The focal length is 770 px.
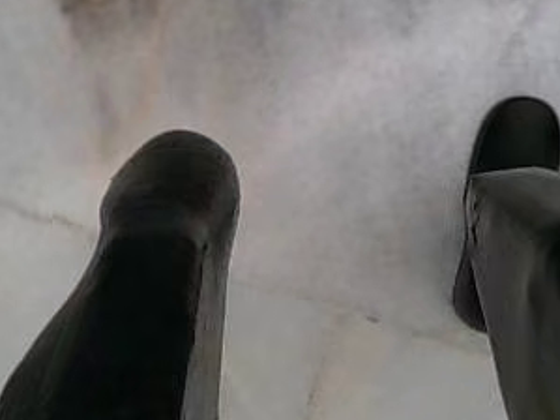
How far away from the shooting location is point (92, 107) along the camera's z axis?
65.4 centimetres

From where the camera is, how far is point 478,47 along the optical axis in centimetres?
61.2

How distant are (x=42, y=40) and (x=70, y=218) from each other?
15.6 cm

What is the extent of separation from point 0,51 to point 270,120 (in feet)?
0.805

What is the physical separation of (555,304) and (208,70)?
58.8 centimetres

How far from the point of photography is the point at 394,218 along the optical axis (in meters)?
0.633

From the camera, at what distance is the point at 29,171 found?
66.7 centimetres

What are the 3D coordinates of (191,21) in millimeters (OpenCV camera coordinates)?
(-74, -160, 635)

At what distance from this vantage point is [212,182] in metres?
0.091

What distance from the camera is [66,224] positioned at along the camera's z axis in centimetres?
66.8

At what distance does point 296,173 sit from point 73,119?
7.83 inches

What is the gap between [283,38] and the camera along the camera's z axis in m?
0.628

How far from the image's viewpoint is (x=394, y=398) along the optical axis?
649 millimetres

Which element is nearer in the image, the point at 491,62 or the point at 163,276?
the point at 163,276

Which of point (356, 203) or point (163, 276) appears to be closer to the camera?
point (163, 276)

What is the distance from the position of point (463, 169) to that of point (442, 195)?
0.090 feet

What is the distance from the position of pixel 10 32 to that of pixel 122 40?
102 mm

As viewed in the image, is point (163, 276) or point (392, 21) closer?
point (163, 276)

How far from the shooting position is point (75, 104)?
655mm

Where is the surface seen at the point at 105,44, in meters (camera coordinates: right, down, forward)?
(-0.149, -0.143, 0.646)

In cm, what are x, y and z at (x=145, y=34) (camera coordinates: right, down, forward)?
(-11.5, -15.0, 64.1)
